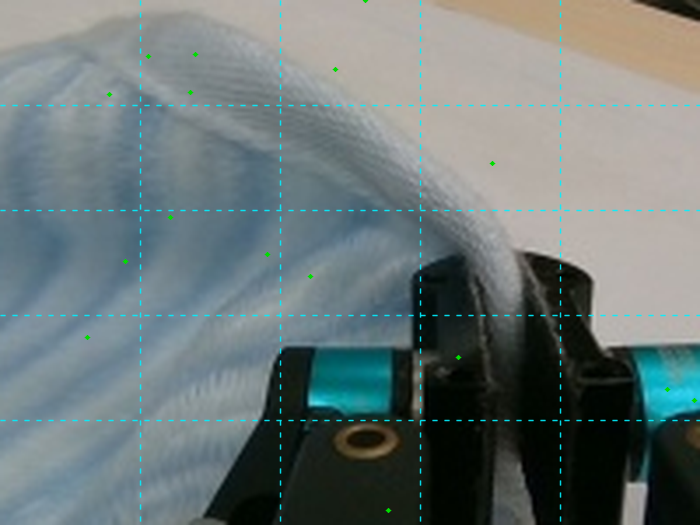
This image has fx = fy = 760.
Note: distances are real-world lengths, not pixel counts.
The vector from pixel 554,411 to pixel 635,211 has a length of sixteen centimetres.
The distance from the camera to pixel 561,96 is twenty-seven centimetres.
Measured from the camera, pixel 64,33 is thirty-three centimetres away.
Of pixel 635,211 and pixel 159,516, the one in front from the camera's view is pixel 159,516.
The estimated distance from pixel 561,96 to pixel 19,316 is nineteen centimetres.
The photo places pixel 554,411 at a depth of eight centimetres.
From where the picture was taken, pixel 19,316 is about twenty centimetres away.
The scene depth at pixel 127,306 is nineteen centimetres.
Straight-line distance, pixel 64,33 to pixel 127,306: nineteen centimetres.
